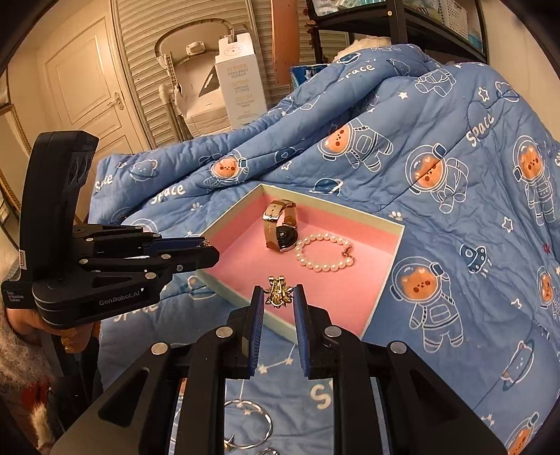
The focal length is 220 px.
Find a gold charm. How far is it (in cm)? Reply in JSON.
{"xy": [279, 293], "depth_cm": 12.9}
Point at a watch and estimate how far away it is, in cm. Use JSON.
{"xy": [284, 231], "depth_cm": 27.6}
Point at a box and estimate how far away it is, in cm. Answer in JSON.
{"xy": [349, 293], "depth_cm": 21.3}
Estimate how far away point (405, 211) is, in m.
0.27
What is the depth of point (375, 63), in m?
0.27
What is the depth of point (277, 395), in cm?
15.0
